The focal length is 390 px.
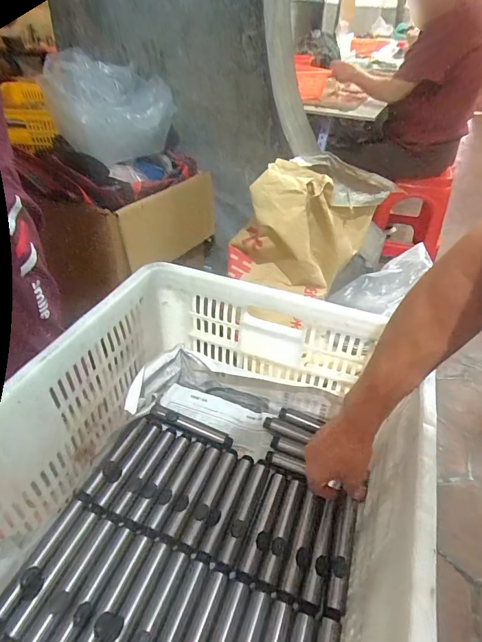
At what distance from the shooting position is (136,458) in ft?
1.92

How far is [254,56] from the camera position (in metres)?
0.98

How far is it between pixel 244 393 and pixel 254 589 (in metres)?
0.29

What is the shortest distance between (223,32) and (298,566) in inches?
42.03

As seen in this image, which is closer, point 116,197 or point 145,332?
point 145,332

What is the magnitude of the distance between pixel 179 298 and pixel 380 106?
1.22 meters

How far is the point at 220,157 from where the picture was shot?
4.134 feet

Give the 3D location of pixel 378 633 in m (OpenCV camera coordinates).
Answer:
(0.109, 0.247, 0.309)

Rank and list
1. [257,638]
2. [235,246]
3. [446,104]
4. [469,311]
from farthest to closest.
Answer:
[446,104] → [235,246] → [257,638] → [469,311]

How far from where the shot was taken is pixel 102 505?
1.723 ft

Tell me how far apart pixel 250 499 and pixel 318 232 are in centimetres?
80.2

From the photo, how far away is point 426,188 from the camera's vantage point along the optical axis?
152.2 centimetres

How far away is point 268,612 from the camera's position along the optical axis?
44.6 cm

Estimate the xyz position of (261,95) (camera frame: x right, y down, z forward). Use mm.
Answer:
(61, -652, 1128)

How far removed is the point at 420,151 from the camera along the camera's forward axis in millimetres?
1486

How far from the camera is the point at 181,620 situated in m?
0.44

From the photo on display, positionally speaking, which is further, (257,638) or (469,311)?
(257,638)

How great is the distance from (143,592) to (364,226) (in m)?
1.08

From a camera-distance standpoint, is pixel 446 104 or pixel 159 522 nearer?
pixel 159 522

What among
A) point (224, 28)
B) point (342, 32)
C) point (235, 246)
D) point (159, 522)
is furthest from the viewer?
point (342, 32)

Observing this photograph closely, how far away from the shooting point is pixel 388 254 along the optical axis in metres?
1.74

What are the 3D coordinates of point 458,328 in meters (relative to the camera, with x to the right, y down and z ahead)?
(0.202, 0.007, 0.364)

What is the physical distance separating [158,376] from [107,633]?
13.45 inches
